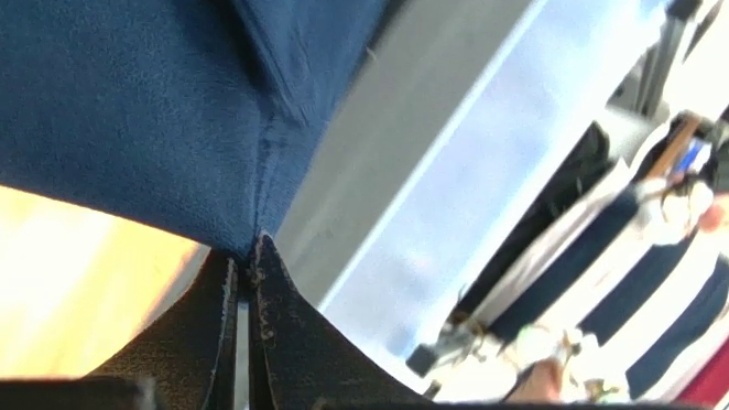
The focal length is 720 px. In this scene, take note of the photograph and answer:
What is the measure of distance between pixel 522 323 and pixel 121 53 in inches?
37.09

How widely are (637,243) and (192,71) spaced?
0.95m

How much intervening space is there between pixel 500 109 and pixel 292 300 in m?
0.34

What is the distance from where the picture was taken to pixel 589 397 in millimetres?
1038

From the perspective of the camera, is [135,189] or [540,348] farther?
[540,348]

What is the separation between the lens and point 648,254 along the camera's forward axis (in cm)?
100.7

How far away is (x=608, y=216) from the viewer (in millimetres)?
1033

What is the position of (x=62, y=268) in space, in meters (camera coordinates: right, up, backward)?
(-0.079, -0.017, -0.177)

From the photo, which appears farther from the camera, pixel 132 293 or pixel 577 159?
pixel 577 159

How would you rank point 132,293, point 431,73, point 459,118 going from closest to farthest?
point 132,293 → point 431,73 → point 459,118

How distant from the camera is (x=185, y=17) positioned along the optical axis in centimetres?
14.3

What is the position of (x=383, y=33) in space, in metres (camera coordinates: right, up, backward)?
(0.006, 0.060, -0.252)

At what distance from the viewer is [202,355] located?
0.08 meters

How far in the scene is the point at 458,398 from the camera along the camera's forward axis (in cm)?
97.8

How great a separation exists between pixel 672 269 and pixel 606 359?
5.73 inches

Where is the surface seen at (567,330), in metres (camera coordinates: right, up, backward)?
(0.259, -0.162, -1.000)

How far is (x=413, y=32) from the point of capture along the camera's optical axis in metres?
0.27

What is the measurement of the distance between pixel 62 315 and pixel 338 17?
0.11 m

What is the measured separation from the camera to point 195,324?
0.309ft

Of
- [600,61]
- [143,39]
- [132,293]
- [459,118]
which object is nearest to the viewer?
[143,39]

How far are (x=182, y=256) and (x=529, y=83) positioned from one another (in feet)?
0.94

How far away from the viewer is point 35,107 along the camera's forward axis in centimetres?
12.3

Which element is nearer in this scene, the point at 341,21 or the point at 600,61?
the point at 341,21
